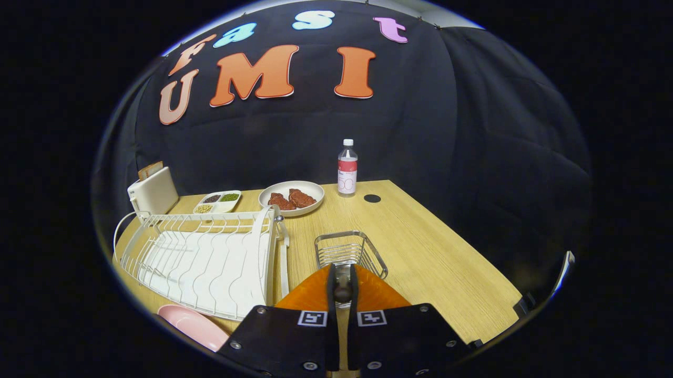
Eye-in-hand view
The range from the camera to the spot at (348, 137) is 60.9 cm.
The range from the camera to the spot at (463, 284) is 18.7 cm.
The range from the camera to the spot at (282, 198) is 47.6 cm.
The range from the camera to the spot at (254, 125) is 51.1 cm.
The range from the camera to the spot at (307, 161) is 61.7 cm.
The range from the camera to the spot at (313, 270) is 24.9 cm.
